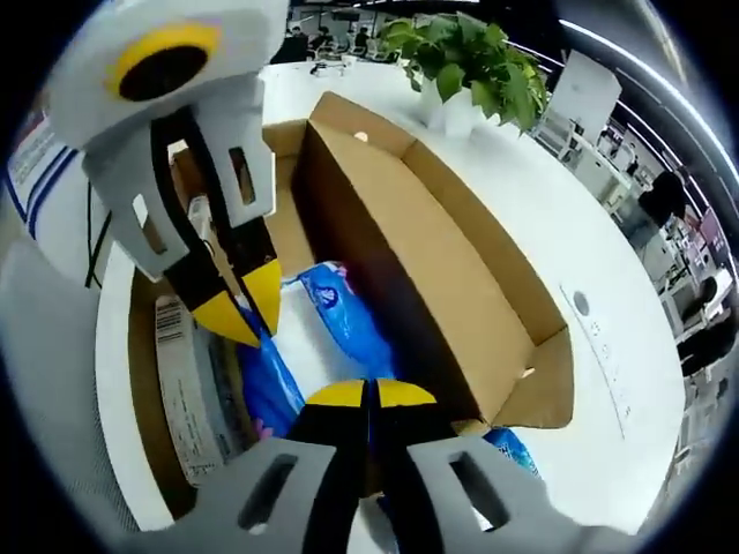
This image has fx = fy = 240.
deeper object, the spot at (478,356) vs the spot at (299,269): the spot at (299,269)
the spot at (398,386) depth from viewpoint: 0.097 m
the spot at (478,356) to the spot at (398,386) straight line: 0.046 m
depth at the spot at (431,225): 0.199 m
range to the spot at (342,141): 0.216 m
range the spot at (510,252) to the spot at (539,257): 0.119 m
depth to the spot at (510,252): 0.215 m
